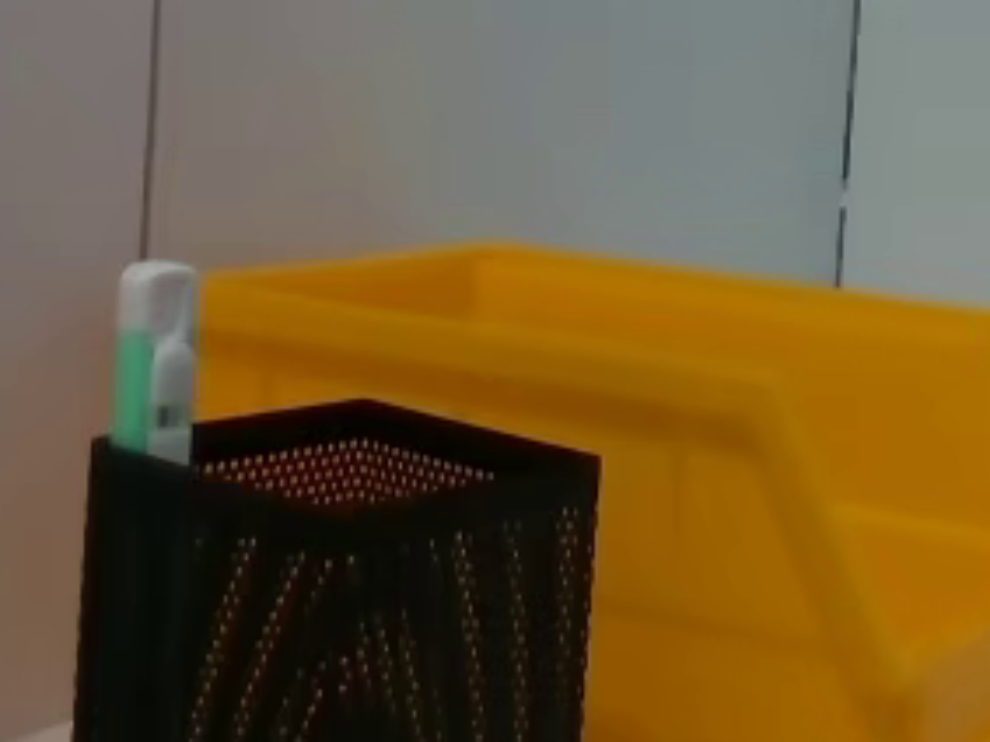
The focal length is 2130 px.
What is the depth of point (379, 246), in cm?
65.9
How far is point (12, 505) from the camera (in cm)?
54.5
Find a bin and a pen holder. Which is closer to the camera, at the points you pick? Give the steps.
Bin: pixel (729, 582), depth ~ 47.6 cm
Pen holder: pixel (327, 687), depth ~ 37.7 cm
Comparison: 37.7 < 47.6
Closer: pen holder
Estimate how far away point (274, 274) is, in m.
0.584
